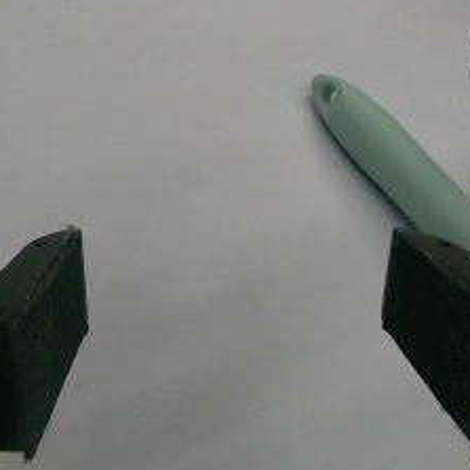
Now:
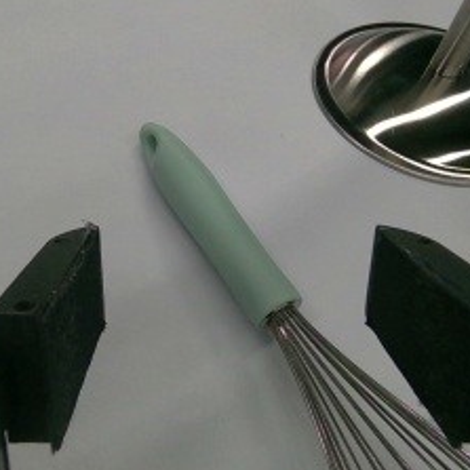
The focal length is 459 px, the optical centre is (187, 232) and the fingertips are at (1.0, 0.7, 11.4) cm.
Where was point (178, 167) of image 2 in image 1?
[363, 114]
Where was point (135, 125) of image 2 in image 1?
[305, 76]
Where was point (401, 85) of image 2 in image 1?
out of view
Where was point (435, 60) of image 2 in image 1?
out of view
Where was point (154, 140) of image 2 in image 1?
[331, 90]
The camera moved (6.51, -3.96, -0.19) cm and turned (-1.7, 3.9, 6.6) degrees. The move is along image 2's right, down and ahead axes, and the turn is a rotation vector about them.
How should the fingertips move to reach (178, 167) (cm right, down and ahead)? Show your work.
Same point in image 1: (363, 114)
Lens distortion: small
Corrected for the turn = (363, 114) rotated by (1.7, -3.9, -6.6) degrees = (314, 85)
Shift in x = 314 - 178 = 136 px
Pixels from centre = 314 - 187 = 127 px
Depth = (focal length * move right - pixels from centre * move ahead) / shift = (459 * 6.51 - 127 * (-0.19)) / 136 = (2988.09 - (-24.13)) / 136 = 3012.22 / 136 = 22.1 cm
Right of the camera = (x - centre x) * depth / focal length = (178 - 187) * 22.1 / 459 = -0.4 cm
Down from the camera = (y - centre y) * depth / focal length = (167 - 232) * 22.1 / 459 = -3.1 cm
Offset = (right, down, depth) - fingertips = (-0.4, -3.1, 22.1) - (1.0, 0.7, 11.4) = (-1.4, -3.8, 10.7) cm
Is that point where the fingertips would close? no
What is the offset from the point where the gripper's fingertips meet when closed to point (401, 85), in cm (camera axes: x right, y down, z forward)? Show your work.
Same point in image 1: out of view, so can't triangulate
Estimated depth ~ 28.2 cm
Right of the camera = (x - centre x) * depth / focal length = (401 - 187) * 28.2 / 459 = 13.1 cm
Down from the camera = (y - centre y) * depth / focal length = (85 - 232) * 28.2 / 459 = -9.0 cm
Offset = (right, down, depth) - fingertips = (13.1, -9.0, 28.2) - (1.0, 0.7, 11.4) = (12.1, -9.7, 16.8) cm
Is that point where the fingertips would close? no
